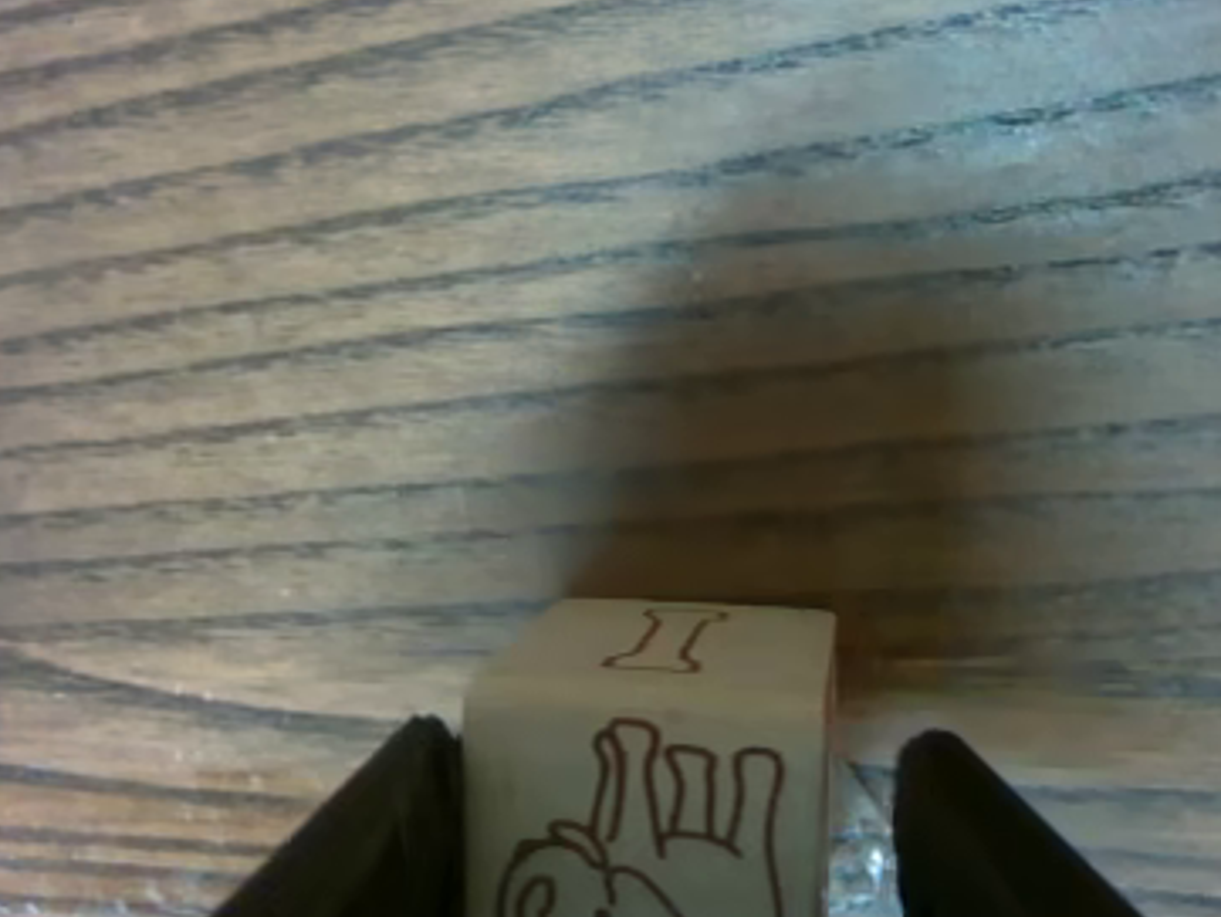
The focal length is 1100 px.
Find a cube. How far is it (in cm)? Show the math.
Location: (647, 712)
Edge pixels: (468, 796), (826, 796)
Apparent size = 826 − 468 = 358 px
Real size ≈ 2.8 cm
Distance = focal length × real size / apparent size = 1100 × 2.8 / 358 = 8.6 cm
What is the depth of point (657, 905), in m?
0.082
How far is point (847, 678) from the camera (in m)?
0.116
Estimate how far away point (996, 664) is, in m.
0.114
